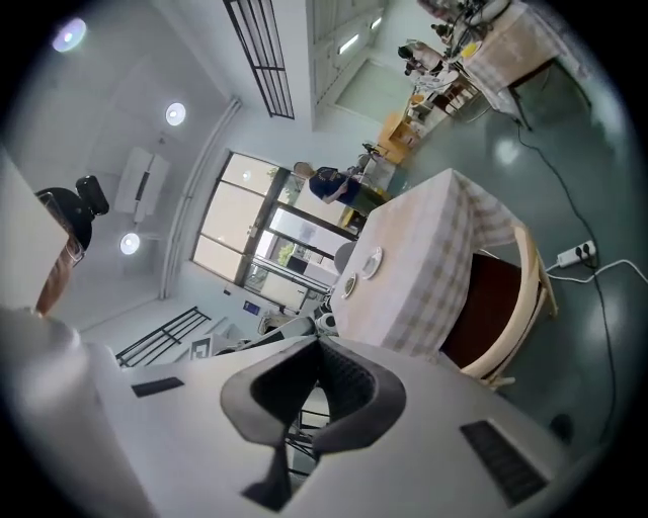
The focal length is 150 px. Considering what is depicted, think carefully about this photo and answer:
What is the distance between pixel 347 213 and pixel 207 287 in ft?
14.407

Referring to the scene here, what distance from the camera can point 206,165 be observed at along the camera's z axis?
307.8 cm

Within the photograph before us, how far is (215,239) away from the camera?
3.764 m

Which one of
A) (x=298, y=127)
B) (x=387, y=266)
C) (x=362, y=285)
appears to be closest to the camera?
(x=387, y=266)

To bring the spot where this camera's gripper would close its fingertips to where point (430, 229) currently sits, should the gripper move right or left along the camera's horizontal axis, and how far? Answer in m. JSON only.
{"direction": "right", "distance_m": 0.300}

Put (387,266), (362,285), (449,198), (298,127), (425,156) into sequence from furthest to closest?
1. (298,127)
2. (425,156)
3. (362,285)
4. (387,266)
5. (449,198)

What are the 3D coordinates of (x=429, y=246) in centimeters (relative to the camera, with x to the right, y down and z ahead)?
(27.5, -4.2, 33.5)

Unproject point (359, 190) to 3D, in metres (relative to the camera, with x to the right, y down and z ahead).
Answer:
(0.484, -0.894, 1.748)

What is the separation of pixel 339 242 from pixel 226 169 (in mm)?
3847

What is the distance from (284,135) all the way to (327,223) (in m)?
2.614

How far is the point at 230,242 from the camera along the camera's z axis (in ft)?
12.453

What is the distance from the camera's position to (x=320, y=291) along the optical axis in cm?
373.5

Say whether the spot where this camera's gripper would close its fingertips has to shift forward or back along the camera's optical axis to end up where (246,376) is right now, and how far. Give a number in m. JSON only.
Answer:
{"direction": "back", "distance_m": 0.052}

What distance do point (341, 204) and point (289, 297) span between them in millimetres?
2822

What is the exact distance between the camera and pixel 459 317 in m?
0.431

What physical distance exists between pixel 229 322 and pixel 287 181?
13.765ft

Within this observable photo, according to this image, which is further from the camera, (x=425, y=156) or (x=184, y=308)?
(x=184, y=308)

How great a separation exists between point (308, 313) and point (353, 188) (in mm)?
2829

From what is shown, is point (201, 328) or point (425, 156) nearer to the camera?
point (425, 156)

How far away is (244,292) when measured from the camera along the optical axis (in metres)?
3.804

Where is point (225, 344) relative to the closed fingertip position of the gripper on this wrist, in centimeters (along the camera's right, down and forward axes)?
(-12.9, 6.4, 7.5)

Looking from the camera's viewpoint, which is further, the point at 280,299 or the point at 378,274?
the point at 280,299

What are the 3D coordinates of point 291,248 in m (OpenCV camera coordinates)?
(-0.773, -0.378, 3.909)

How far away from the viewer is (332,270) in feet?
13.084

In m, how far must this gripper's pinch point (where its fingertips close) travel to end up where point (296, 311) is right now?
3.991

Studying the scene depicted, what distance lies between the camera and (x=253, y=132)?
124.02 inches

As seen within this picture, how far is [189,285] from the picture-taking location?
369.8cm
